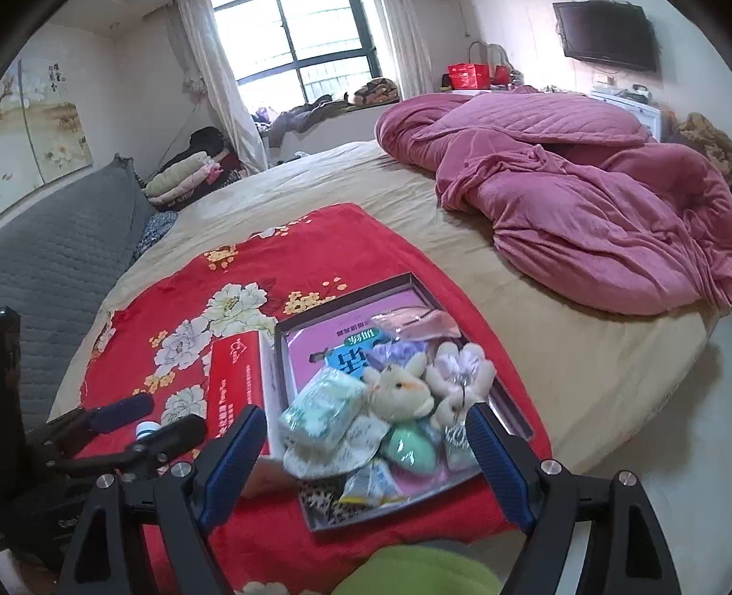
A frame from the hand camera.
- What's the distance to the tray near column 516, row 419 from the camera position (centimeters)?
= 24.4
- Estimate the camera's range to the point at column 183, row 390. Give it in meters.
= 0.400
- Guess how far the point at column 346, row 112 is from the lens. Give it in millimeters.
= 2558
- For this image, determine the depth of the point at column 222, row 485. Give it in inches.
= 2.6
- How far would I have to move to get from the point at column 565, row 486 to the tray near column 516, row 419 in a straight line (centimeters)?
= 21.8
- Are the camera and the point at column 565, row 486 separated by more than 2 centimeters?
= yes
